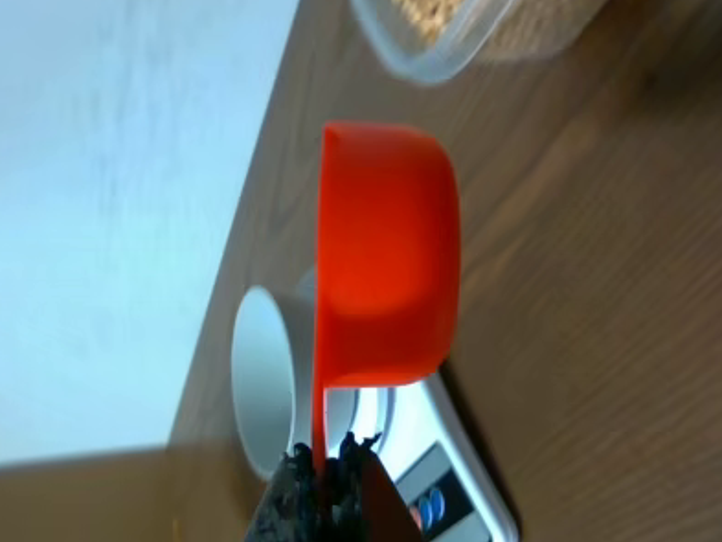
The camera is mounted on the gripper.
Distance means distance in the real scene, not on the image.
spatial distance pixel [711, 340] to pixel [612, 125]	9 cm
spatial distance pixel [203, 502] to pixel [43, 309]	37 cm
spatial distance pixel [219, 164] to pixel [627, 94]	48 cm
